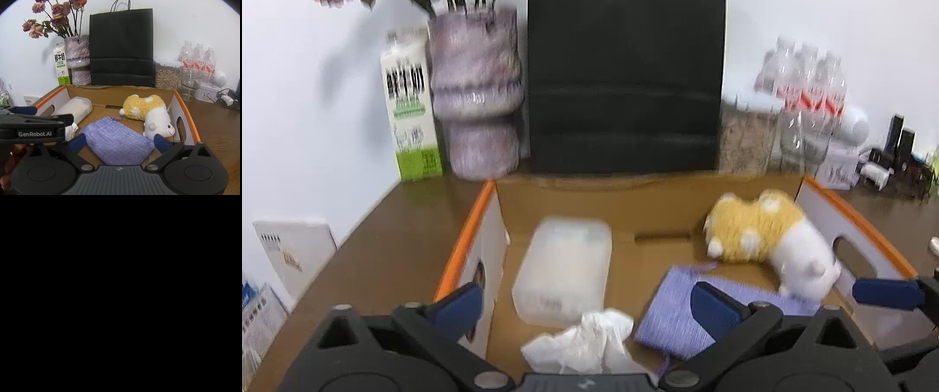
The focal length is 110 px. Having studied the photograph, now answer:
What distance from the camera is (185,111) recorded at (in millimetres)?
190

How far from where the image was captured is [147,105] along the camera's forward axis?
0.813 ft

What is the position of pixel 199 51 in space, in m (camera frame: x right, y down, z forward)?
(0.351, -0.257, 0.358)

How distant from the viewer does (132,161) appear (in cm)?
17.8

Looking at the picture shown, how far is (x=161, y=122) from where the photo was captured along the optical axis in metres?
0.204

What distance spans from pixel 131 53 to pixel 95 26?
0.189 meters

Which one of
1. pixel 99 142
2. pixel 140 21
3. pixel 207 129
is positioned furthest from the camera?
pixel 140 21

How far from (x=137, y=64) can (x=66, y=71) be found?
361mm

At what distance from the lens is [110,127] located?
0.249 meters

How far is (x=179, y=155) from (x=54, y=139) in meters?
0.112

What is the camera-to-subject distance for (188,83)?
0.367 m

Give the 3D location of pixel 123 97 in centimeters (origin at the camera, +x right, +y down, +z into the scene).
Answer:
(0.9, -3.1, 31.1)

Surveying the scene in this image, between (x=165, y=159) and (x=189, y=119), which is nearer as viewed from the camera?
(x=165, y=159)

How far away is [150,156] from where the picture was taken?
18.8 centimetres

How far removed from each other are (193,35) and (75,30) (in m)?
0.519

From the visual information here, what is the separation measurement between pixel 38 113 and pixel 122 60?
33.4 cm

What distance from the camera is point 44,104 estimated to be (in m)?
0.241

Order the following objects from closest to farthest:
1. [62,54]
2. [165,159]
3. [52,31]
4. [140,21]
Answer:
[165,159] < [140,21] < [52,31] < [62,54]

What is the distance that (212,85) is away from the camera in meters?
0.352

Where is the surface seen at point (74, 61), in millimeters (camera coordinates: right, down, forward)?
(-202, -207, 428)

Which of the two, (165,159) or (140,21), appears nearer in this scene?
(165,159)

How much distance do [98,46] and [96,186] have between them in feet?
1.489

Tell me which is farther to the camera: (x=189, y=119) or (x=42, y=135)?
(x=189, y=119)
